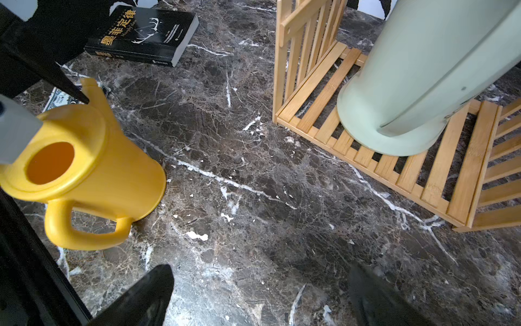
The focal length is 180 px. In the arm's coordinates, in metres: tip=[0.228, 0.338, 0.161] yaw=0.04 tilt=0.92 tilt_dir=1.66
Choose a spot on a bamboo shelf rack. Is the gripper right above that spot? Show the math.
Bamboo shelf rack: pixel (310, 113)
Where the gripper would land: (267, 267)
Gap right in the image ≈ 0.072 m
Gap up in the image ≈ 0.205 m
Image right, in the arm's axes = (cos(yaw), sin(yaw)) = (cos(0.04), sin(0.04)) = (0.999, 0.040)
Image up, in the arm's axes = (-sin(yaw), cos(yaw)) = (-0.040, 0.999)
Move = gap right × image right + gap up × image up = 0.072 × (0.999, 0.040) + 0.205 × (-0.040, 0.999) = (0.064, 0.208) m
Target = tip + move = (0.228, 0.338) + (0.064, 0.208) = (0.292, 0.546) m
Length of the move = √(0.064² + 0.208²) = 0.218 m
Lined up (within 0.02 m)? 0.218 ≥ 0.02, so no
